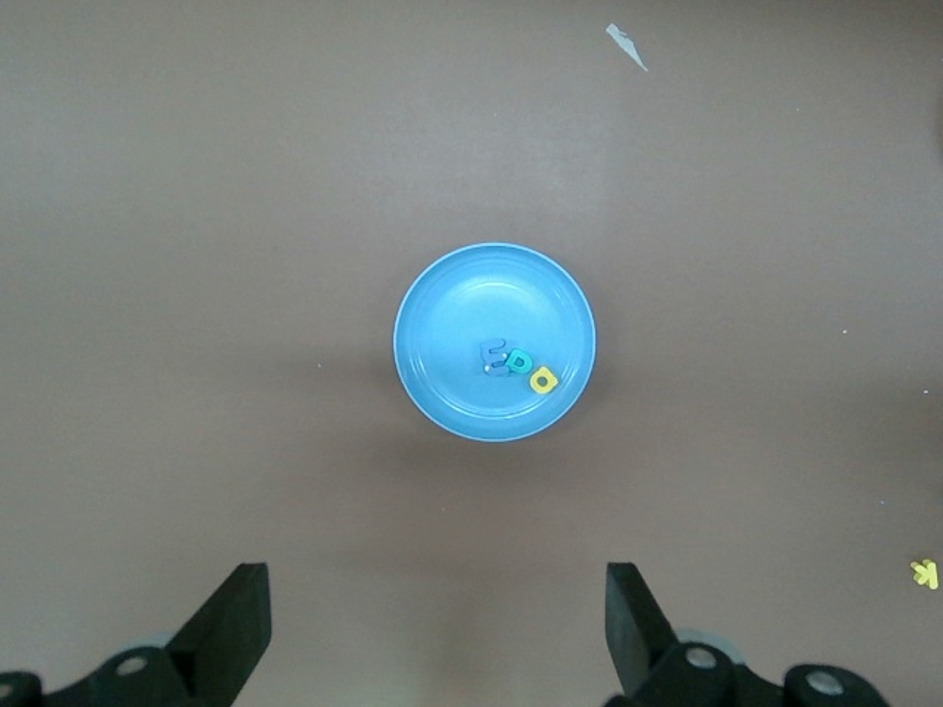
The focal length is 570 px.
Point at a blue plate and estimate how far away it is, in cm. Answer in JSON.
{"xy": [486, 295], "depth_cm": 56.7}
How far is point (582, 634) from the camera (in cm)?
64.3
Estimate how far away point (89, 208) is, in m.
0.559
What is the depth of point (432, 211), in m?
0.558
